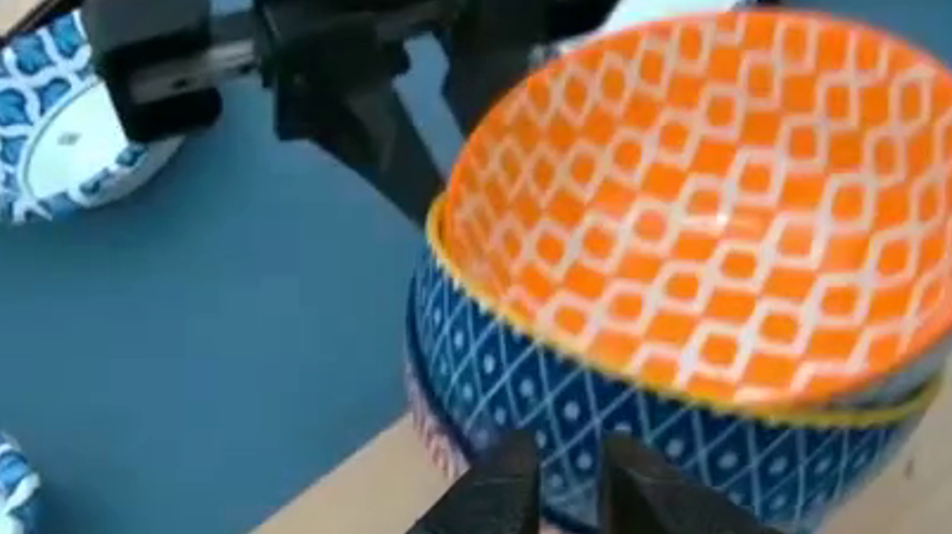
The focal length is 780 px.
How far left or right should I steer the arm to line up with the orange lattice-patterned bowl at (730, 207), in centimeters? About 4.5cm right.
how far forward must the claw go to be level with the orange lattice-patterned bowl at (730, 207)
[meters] Approximately 0.091m.
